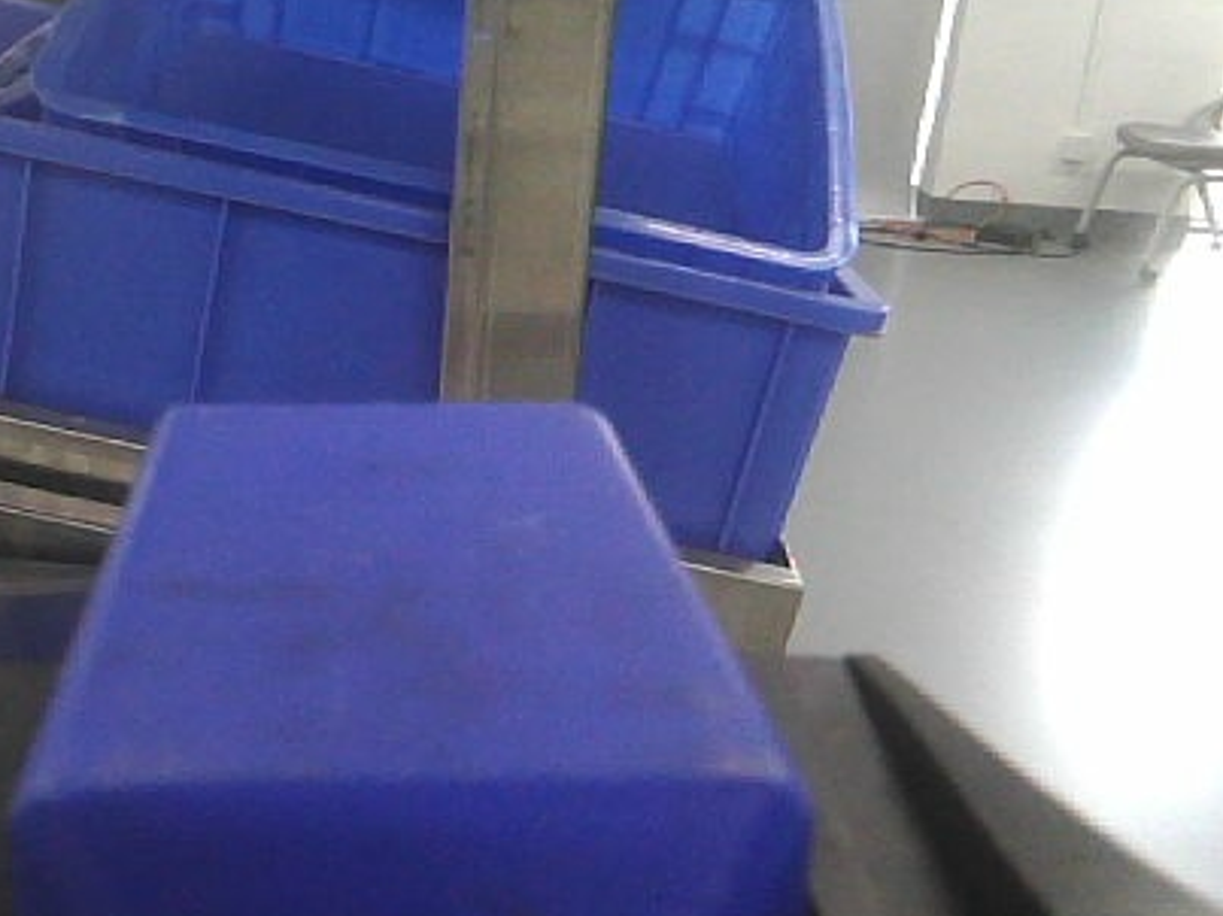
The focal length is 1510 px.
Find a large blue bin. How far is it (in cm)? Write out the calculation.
Pixel: (411, 820)
Edges: (28, 767), (790, 767)
Span in the image = 790 - 28 = 762 px
Physical span ≈ 3.7 cm
Depth = focal length × physical span / span in the image = 1510 × 3.7 / 762 = 7.3 cm
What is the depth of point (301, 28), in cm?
102.1
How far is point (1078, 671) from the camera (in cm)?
217.7
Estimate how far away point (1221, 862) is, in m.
1.763
